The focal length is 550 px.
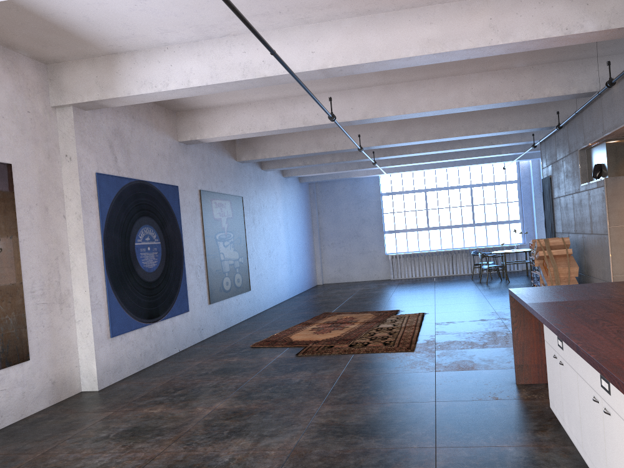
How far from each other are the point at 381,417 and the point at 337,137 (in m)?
7.91

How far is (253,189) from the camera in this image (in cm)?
1329

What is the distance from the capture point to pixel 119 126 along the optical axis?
782cm

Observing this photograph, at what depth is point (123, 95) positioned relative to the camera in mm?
6589

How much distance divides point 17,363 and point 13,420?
570 mm

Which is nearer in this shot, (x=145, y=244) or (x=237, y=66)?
(x=237, y=66)

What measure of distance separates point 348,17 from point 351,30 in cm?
14

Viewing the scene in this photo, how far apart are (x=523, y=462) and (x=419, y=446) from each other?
77cm

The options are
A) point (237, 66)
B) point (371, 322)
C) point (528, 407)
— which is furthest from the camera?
point (371, 322)

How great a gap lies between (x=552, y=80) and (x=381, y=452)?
21.5 feet

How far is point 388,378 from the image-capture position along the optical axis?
610cm

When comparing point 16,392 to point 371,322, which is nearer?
point 16,392

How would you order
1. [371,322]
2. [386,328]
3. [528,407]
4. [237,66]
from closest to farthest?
[528,407] → [237,66] → [386,328] → [371,322]

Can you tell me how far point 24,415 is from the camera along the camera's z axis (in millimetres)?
5932

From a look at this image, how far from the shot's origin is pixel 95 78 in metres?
6.67

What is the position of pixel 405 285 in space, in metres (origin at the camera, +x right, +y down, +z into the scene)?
(2.78, 1.54, 16.25)

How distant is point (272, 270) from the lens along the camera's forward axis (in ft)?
46.6

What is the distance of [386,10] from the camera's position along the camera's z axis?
585 cm

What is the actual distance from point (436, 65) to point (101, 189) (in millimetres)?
4903

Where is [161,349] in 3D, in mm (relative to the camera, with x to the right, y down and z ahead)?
(-2257, 1748, 8395)

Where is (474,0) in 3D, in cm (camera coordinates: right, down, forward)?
(168, -242, 571)

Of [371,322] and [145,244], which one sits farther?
[371,322]

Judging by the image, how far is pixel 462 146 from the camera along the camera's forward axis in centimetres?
1303
